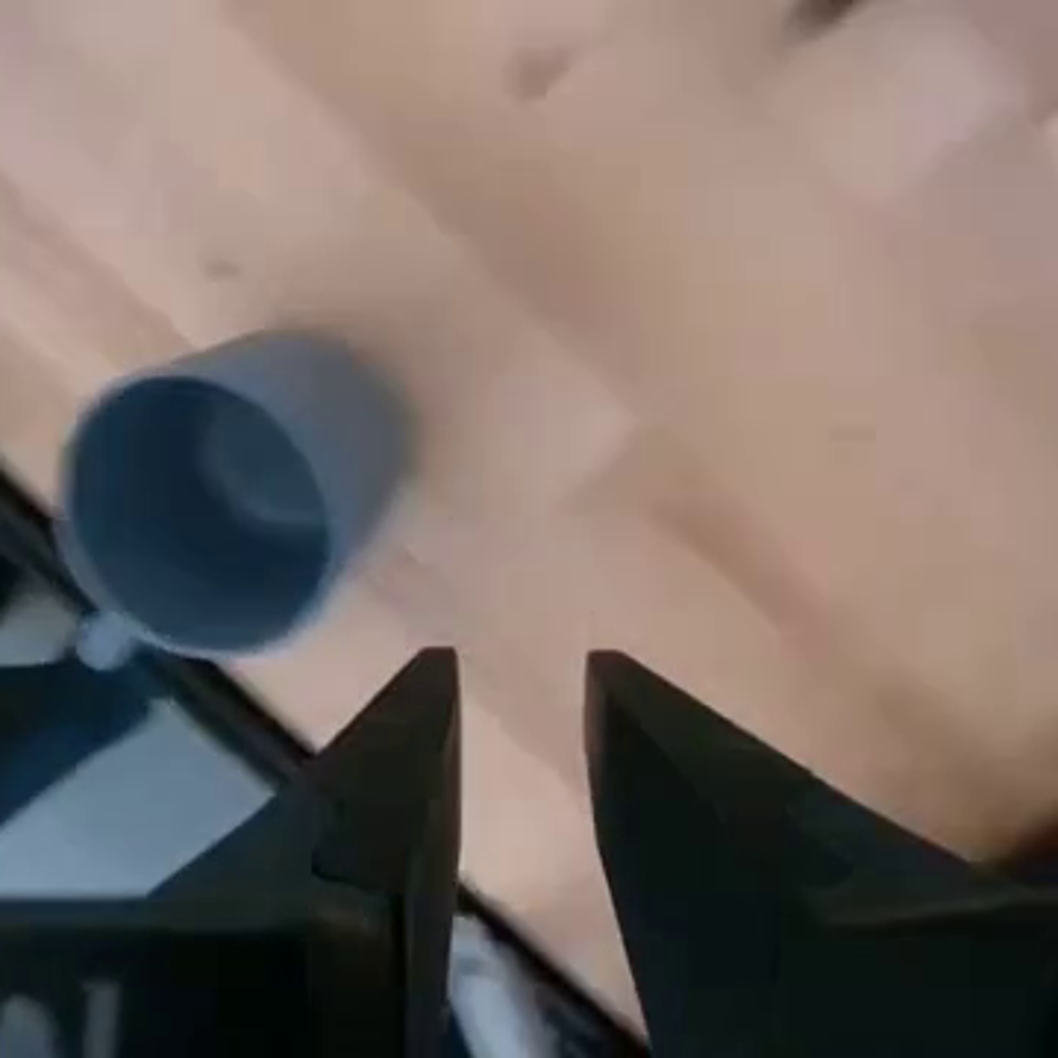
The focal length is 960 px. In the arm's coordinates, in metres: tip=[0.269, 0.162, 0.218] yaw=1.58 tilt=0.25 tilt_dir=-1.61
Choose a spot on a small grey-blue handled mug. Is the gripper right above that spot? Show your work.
Small grey-blue handled mug: at (233, 471)
Going straight down, the gripper lands at: (648, 359)
Gap right in the picture ≈ -0.147 m
Gap up in the picture ≈ -0.046 m
Picture right, in the arm's axes = (cos(yaw), sin(yaw)) = (cos(1.58), sin(1.58)) = (-0.009, 1.000)
Picture up, in the arm's axes = (-sin(yaw), cos(yaw)) = (-1.000, -0.009)
Move = gap right × picture right + gap up × picture up = -0.147 × (-0.009, 1.000) + (-0.046) × (-1.000, -0.009) = (0.047, -0.147) m
Target = tip + move = (0.269, 0.162) + (0.047, -0.147) = (0.316, 0.015) m
Length of the move = √(0.047² + (-0.147)²) = 0.154 m
Lined up (within 0.02 m)? 0.154 ≥ 0.02, so no
